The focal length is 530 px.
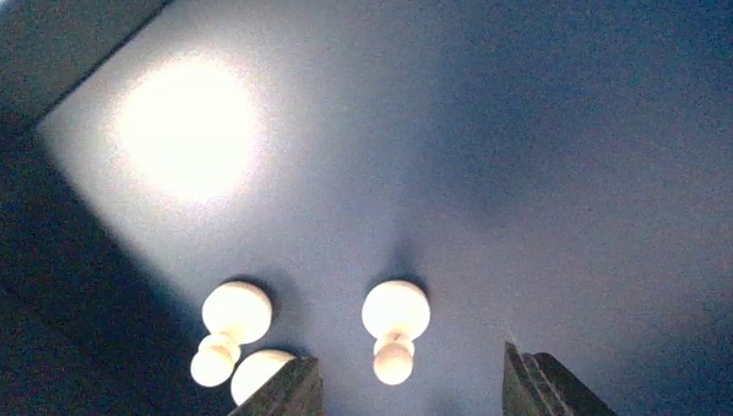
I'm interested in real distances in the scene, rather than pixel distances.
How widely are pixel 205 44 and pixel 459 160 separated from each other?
0.183ft

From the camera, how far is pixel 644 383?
0.13m

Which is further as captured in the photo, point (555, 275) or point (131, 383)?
point (131, 383)

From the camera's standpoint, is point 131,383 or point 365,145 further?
point 131,383

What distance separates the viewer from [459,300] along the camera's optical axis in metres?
0.13

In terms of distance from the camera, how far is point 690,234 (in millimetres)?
113

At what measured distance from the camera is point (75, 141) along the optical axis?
0.385 feet

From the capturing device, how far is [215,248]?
0.415ft

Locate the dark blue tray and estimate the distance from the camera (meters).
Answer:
(652,145), 0.105 meters

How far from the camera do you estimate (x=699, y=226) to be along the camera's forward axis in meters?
0.11

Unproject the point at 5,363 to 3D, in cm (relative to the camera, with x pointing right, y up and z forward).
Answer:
(-8.0, -3.5, 12.4)

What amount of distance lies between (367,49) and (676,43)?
6.0cm

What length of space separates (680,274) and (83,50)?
0.13 metres

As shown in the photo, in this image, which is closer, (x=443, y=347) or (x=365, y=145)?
(x=365, y=145)

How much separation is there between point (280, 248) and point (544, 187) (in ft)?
0.20

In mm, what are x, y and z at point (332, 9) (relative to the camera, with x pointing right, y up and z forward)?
(-6, 38, 100)

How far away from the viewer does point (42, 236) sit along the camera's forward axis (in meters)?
0.13

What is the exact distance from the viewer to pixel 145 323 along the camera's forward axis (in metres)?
0.14
